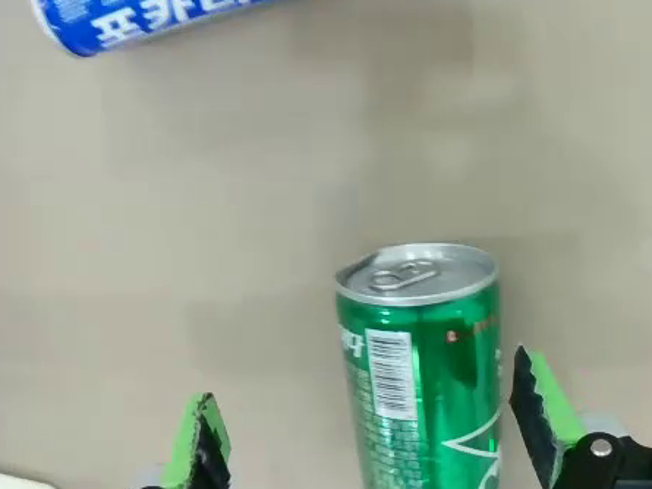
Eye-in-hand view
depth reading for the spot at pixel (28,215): 222 millimeters
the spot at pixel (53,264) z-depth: 225 millimeters
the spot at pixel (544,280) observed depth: 191 millimeters
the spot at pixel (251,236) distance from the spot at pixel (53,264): 101 millimeters
